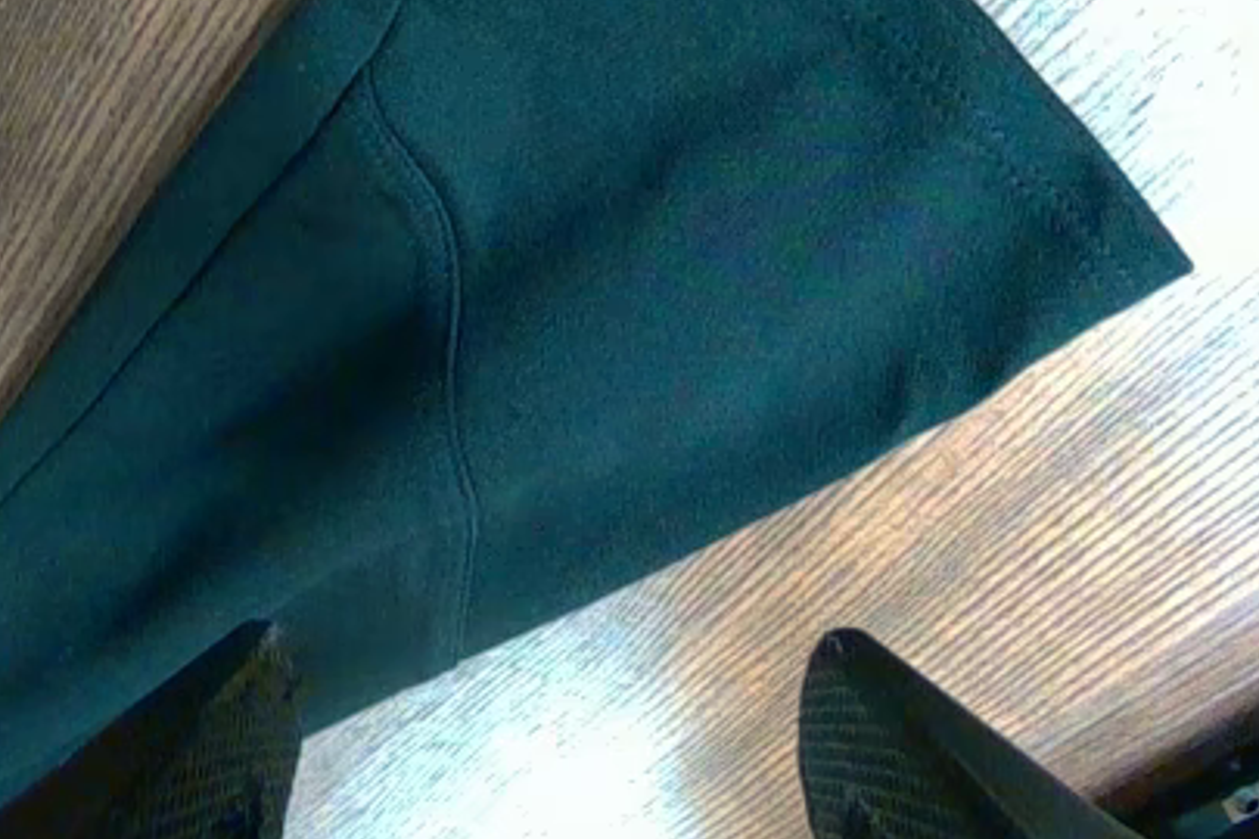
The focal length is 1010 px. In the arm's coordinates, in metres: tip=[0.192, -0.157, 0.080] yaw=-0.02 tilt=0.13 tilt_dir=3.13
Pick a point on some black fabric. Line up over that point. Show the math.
Black fabric: pixel (635, 212)
Where the gripper would land: (617, 293)
Error right in the image ≈ 0.003 m
Error up in the image ≈ 0.015 m
Image right, in the arm's axes = (cos(yaw), sin(yaw)) = (cos(-0.02), sin(-0.02)) = (1.000, -0.020)
Image up, in the arm's axes = (-sin(yaw), cos(yaw)) = (0.020, 1.000)
Move = error right × image right + error up × image up = 0.003 × (1.000, -0.020) + 0.015 × (0.020, 1.000) = (0.003, 0.015) m
Target = tip + move = (0.192, -0.157) + (0.003, 0.015) = (0.195, -0.142) m
Distance to move = √(0.003² + 0.015²) = 0.015 m
Lined up to begin with (within 0.02 m)? 0.015 < 0.02, so yes
